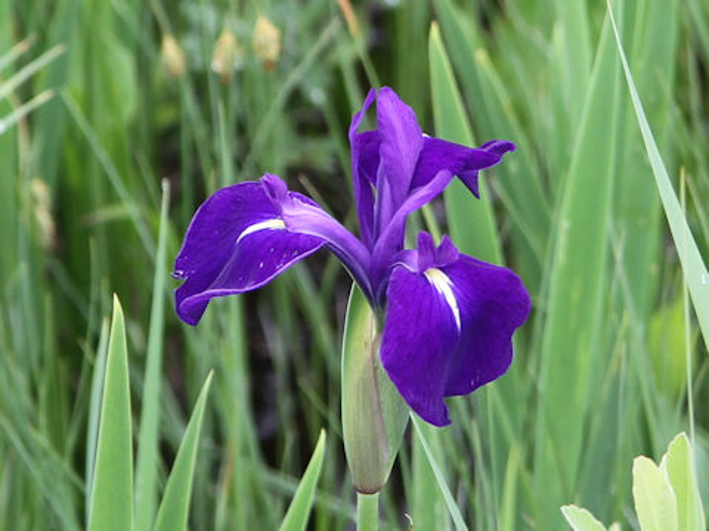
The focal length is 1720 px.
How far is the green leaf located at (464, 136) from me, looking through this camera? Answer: 624 mm.
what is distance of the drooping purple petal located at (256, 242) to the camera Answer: 481 mm.
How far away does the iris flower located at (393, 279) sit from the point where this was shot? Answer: 446 mm.
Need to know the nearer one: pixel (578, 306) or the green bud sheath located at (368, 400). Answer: The green bud sheath located at (368, 400).
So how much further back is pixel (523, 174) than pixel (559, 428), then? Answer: 100 mm.
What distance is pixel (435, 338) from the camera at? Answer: 436 mm.
